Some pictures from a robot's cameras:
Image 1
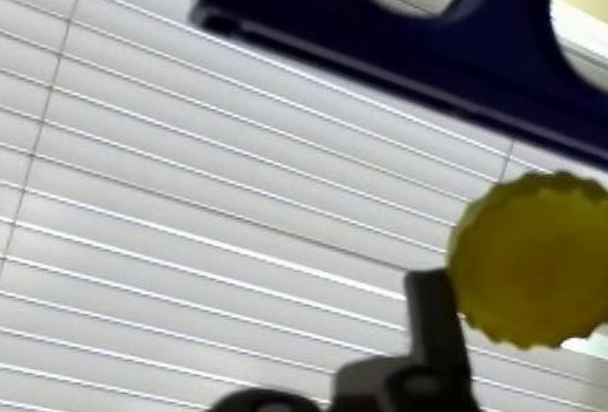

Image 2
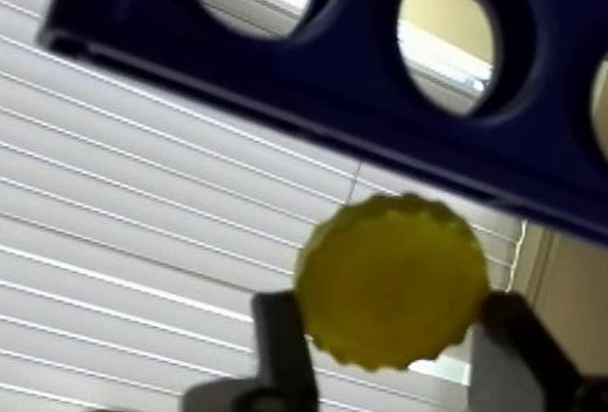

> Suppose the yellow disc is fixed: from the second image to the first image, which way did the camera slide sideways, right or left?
left
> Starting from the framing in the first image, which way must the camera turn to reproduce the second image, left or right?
right
